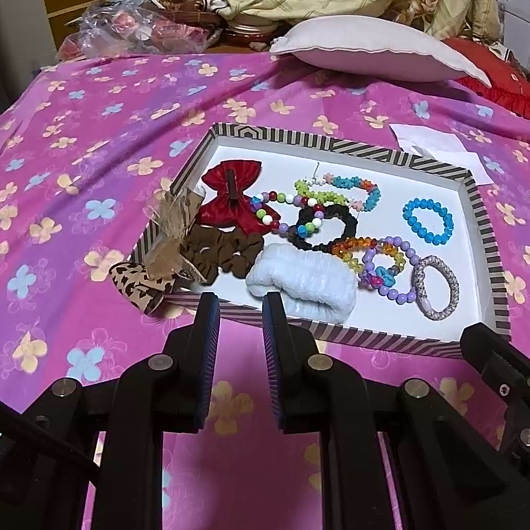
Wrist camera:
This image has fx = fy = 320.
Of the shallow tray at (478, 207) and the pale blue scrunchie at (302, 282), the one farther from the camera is the shallow tray.
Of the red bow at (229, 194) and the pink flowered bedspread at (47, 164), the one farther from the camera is the pink flowered bedspread.
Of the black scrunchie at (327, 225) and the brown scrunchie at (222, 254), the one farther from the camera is the black scrunchie.
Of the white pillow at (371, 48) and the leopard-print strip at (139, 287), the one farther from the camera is the white pillow.
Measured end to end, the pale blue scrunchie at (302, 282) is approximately 8 cm.
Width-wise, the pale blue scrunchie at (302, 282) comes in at 5 cm.
